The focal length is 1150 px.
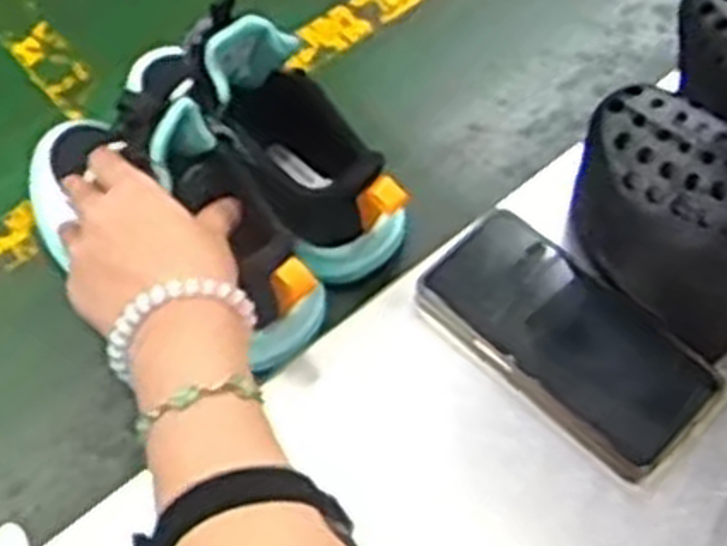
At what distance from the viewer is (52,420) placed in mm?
621

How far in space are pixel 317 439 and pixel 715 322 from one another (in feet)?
0.72

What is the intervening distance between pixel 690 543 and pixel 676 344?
104 mm

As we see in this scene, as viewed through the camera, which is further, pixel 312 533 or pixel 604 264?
pixel 604 264

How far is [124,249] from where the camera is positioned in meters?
0.54

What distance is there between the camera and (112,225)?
55.1cm

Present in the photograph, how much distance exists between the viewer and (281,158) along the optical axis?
0.67 m

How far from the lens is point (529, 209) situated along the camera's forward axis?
2.166ft

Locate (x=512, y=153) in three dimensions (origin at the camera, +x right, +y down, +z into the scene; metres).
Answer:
(0.092, -0.074, 0.707)

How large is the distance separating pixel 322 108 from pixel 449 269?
11.3cm

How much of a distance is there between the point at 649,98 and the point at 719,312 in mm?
117

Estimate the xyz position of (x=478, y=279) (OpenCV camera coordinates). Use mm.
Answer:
(61, 4, 609)

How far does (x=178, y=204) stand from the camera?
0.56 m

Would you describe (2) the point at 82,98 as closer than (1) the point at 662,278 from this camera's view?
No

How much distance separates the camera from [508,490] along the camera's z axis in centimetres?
57.5

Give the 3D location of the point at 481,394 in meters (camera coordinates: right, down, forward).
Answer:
(0.062, 0.064, 0.599)

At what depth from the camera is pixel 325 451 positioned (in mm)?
614

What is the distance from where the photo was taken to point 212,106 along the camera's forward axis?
60.3cm

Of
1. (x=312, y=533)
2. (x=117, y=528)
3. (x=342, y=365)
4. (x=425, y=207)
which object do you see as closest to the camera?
(x=312, y=533)

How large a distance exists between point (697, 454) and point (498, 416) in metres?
0.10

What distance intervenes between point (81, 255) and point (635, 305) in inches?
11.32

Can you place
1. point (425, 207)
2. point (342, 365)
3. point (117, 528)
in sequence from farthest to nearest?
point (425, 207) → point (342, 365) → point (117, 528)
